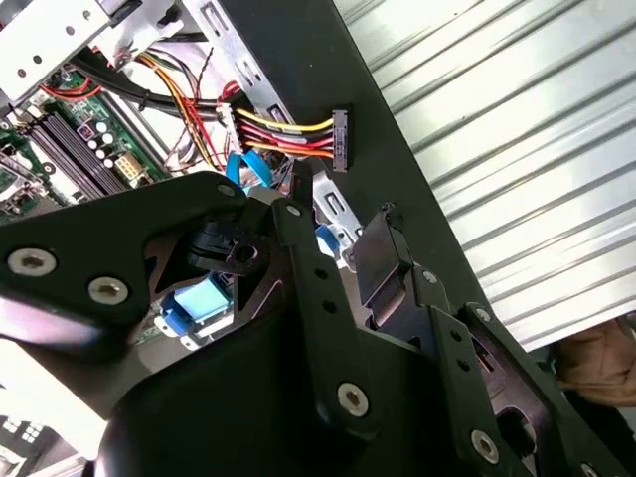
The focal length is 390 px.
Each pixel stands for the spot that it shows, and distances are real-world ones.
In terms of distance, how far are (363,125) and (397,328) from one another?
0.294 ft

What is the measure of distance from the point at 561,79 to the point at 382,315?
11.95 inches

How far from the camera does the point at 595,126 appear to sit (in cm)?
33.4

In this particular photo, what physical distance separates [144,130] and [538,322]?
1.477ft

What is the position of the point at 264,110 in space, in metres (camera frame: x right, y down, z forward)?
(-0.022, -0.053, 0.164)

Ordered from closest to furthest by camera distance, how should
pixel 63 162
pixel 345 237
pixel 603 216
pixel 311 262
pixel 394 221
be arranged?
pixel 311 262 → pixel 394 221 → pixel 345 237 → pixel 63 162 → pixel 603 216

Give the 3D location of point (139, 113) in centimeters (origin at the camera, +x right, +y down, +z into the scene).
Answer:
(-14.7, -10.2, 32.4)

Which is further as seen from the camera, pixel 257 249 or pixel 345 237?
pixel 345 237

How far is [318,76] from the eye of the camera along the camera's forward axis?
154mm

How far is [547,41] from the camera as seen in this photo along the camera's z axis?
302mm

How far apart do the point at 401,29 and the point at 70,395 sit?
0.318 metres

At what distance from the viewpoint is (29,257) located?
0.211 ft

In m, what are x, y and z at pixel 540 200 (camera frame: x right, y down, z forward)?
(0.211, -0.034, 0.369)

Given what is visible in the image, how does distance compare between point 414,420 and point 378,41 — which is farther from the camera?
point 378,41

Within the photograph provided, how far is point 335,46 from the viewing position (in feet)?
0.491

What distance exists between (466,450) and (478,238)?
353mm

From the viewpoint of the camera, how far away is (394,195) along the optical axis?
179 mm

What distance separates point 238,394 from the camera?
6.3 centimetres

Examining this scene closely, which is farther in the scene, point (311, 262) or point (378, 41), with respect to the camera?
point (378, 41)

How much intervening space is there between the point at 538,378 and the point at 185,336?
19.9 centimetres

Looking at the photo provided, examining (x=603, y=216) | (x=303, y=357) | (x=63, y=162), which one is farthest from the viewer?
(x=603, y=216)

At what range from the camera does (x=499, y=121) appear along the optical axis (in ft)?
1.092

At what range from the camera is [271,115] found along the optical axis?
16.5 cm
